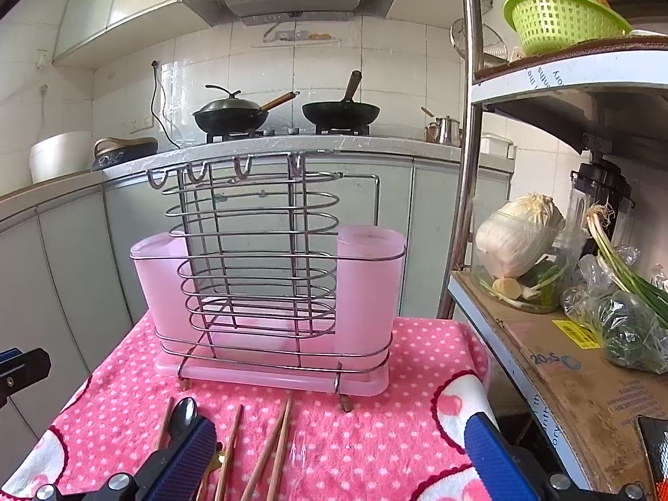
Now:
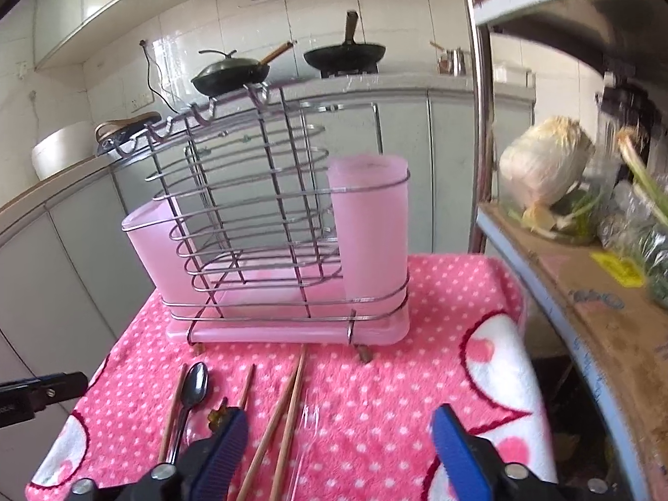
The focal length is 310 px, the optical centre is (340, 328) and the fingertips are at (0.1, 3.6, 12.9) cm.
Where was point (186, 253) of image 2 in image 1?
[189, 291]
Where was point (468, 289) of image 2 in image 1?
[439, 350]
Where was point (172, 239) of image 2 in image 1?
[180, 275]
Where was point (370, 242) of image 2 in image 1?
[364, 305]
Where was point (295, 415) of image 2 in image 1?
[283, 454]
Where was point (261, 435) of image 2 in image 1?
[251, 470]
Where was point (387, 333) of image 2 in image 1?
[368, 386]
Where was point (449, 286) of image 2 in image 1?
[422, 347]
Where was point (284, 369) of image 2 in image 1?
[271, 412]
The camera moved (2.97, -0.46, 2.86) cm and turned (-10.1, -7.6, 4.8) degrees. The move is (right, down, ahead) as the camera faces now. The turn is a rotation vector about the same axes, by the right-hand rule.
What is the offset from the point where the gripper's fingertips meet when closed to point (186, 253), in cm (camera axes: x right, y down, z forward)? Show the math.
Match in image 1: (189, 291)
Lens distortion: too large to triangulate
Depth by eye ~ 27.8 cm
Right of the camera ~ -15.5 cm
Down from the camera ~ -7.5 cm
Offset = (right, down, depth) - fingertips = (-15.5, -7.5, 27.8) - (0.1, 3.6, 12.9) = (-15.6, -11.1, 14.9) cm
If I closed now, would that point be between the fingertips? no
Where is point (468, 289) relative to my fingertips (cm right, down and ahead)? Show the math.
Match in image 1: (439, 350)
Lens distortion: too large to triangulate
Depth by eye ~ 33.2 cm
Right of the camera ~ 14.7 cm
Down from the camera ~ -4.5 cm
Offset = (right, down, depth) - fingertips = (14.7, -4.5, 33.2) - (0.1, 3.6, 12.9) = (14.6, -8.1, 20.3) cm
If I closed now, would that point be between the fingertips? no
